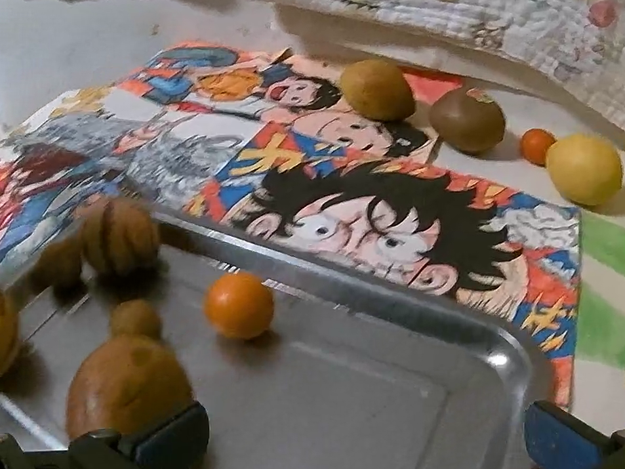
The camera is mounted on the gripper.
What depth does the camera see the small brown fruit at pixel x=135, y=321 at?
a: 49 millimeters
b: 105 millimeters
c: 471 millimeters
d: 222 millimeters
d
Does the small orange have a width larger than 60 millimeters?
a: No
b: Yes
a
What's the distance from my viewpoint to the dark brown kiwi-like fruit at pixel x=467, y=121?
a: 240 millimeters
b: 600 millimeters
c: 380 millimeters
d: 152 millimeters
c
